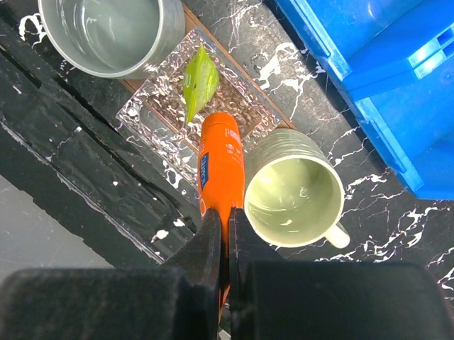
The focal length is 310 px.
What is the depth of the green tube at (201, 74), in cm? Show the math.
True size ≈ 3.8 cm
Edge pixels: (201, 44), (201, 109)
Size in pixels = 109 - 44 = 65 px
Depth = focal length · true size / size in pixels = 310 · 3.8 / 65 = 18.1 cm
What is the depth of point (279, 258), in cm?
7.7
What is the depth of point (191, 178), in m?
0.273
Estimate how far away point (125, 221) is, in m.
0.406
